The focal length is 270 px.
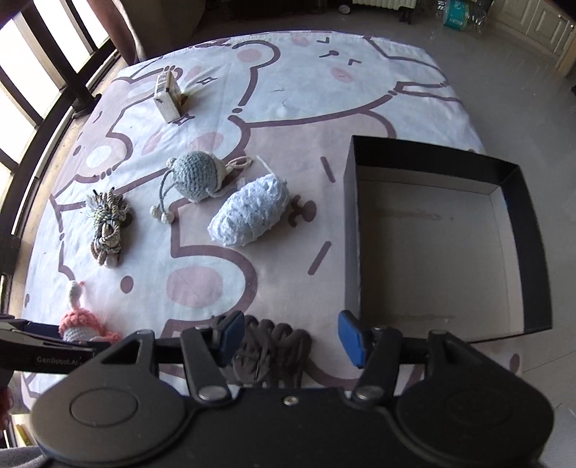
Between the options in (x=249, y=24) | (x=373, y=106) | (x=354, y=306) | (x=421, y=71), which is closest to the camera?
(x=354, y=306)

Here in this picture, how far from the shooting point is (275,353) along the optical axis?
0.733ft

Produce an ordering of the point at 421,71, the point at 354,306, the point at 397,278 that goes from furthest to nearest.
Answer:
the point at 421,71 > the point at 397,278 > the point at 354,306

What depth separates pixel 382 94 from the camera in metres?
0.330

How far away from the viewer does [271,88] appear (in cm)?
34.3

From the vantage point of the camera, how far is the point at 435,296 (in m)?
0.234

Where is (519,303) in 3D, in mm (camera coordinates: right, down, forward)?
(236, 54, 203)

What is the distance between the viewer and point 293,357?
0.224 metres

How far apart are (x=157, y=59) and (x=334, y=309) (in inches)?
23.77

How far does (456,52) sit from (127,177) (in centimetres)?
112.8

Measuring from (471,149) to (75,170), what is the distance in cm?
62.9

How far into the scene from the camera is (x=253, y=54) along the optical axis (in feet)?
1.255

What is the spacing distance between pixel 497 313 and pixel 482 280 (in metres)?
0.041

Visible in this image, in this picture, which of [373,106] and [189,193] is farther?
[373,106]

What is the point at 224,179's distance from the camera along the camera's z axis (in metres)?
0.289

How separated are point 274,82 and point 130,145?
0.238m

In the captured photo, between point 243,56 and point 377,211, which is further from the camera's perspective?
point 243,56

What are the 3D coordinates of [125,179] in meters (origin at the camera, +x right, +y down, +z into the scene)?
(-0.230, -0.098, 0.306)

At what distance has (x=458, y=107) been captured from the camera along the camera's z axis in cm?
32.4

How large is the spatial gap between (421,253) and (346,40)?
1.375 feet

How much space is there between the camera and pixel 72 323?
20.4 centimetres

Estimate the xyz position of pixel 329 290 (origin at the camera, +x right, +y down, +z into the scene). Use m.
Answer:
(0.033, 0.036, 0.244)

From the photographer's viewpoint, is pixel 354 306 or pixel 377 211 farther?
pixel 377 211
